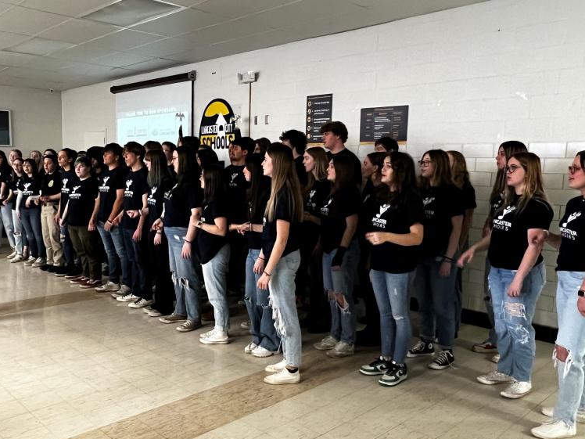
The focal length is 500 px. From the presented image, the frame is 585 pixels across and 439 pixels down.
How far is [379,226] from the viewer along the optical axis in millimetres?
3558

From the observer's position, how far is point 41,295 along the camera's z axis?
575 cm

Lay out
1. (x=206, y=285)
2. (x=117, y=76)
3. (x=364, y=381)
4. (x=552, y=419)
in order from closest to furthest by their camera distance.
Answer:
(x=552, y=419) < (x=364, y=381) < (x=206, y=285) < (x=117, y=76)

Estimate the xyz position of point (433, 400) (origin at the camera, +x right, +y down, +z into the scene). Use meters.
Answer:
(0.94, 1.21, 3.41)

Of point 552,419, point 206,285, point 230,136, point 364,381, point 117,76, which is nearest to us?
point 552,419

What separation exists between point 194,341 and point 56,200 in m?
3.69

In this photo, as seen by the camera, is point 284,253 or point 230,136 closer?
point 284,253

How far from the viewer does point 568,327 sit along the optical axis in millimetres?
2865

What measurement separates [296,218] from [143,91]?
22.0 feet

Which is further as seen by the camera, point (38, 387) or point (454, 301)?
point (454, 301)

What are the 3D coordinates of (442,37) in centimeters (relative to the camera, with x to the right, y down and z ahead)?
(151, -184, 526)

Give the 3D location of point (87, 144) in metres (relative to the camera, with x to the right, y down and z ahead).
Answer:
(-4.51, -1.65, 10.83)

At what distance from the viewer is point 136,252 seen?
5440mm

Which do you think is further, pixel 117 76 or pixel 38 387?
pixel 117 76

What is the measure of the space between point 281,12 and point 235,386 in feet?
12.6

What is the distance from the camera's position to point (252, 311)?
420 centimetres

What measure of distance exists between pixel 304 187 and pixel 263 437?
2.29 metres

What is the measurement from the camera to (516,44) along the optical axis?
4.78 metres

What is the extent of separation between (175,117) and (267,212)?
561cm

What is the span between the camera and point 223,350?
13.8 ft

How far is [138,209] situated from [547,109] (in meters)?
4.09

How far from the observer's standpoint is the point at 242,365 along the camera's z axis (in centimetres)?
391

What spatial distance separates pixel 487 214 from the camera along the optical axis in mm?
5114
